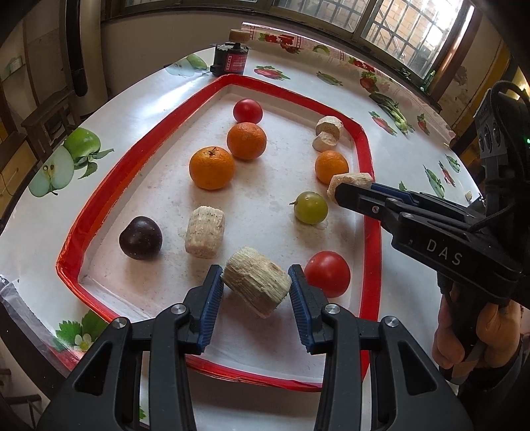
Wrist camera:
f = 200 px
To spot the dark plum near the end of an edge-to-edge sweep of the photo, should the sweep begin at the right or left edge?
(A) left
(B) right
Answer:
B
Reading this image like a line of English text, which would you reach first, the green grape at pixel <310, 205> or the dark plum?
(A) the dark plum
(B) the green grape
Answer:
A
